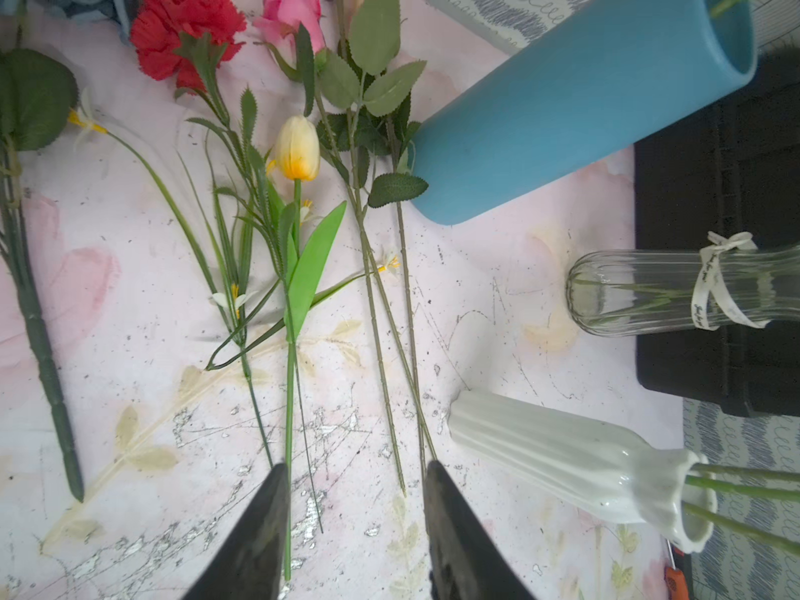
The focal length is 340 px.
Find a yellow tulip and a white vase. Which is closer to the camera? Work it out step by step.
Yellow tulip: pixel (296, 146), depth ≈ 24.6 cm
White vase: pixel (586, 459), depth ≈ 22.1 cm
Compare the depths: 22.1 < 24.6
Closer to the camera: white vase
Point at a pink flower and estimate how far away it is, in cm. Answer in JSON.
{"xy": [286, 21], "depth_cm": 24.2}
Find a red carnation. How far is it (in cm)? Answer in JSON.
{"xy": [152, 46], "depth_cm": 21.3}
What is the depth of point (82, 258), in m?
0.218
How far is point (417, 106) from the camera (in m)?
0.349
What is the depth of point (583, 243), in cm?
46.1
